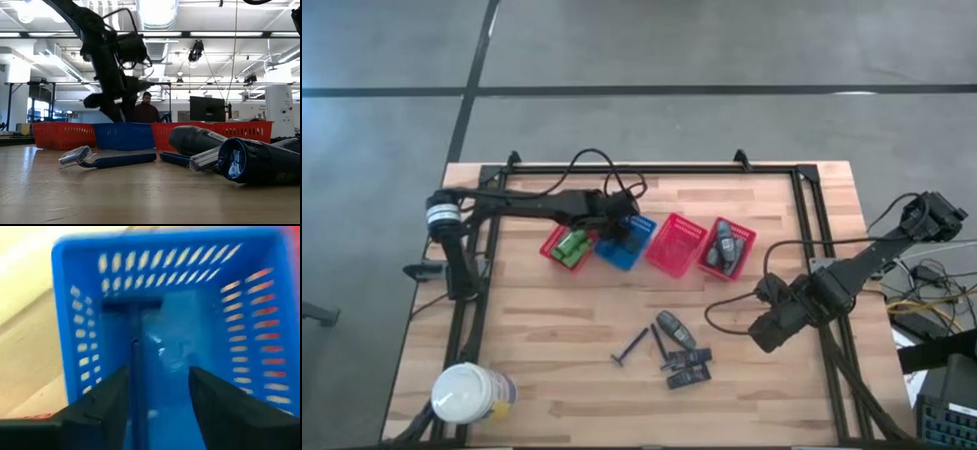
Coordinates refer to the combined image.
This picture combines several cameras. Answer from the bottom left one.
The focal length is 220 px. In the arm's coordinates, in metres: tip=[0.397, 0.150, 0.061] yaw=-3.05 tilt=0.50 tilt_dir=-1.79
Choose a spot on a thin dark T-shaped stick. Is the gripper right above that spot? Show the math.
Thin dark T-shaped stick: at (133, 327)
Spot straight below the gripper: (145, 371)
Gap right in the image ~ -0.008 m
Gap up in the image ~ 0.030 m
Image right, in the arm's axes = (cos(yaw), sin(yaw)) = (cos(-3.05), sin(-3.05)) = (-0.996, -0.091)
Image up, in the arm's axes = (-sin(yaw), cos(yaw)) = (0.091, -0.996)
Move = gap right * image right + gap up * image up = -0.008 * (-0.996, -0.091) + 0.030 * (0.091, -0.996) = (0.011, -0.029) m
New position = tip + move = (0.397, 0.150) + (0.011, -0.029) = (0.408, 0.121) m
Distance to move = sqrt(0.011**2 + (-0.029)**2) = 0.031 m
Lined up (within 0.02 m)? 0.031 >= 0.02, so no
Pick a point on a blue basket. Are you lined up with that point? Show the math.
Blue basket: at (78, 340)
Spot straight below the gripper: (145, 371)
Gap right in the image ~ -0.040 m
Gap up in the image ~ 0.016 m
Image right, in the arm's axes = (cos(yaw), sin(yaw)) = (cos(-3.05), sin(-3.05)) = (-0.996, -0.091)
Image up, in the arm's axes = (-sin(yaw), cos(yaw)) = (0.091, -0.996)
Move = gap right * image right + gap up * image up = -0.040 * (-0.996, -0.091) + 0.016 * (0.091, -0.996) = (0.041, -0.012) m
New position = tip + move = (0.397, 0.150) + (0.041, -0.012) = (0.438, 0.138) m
Distance to move = sqrt(0.041**2 + (-0.012)**2) = 0.043 m
Lined up (within 0.02 m)? 0.043 >= 0.02, so no
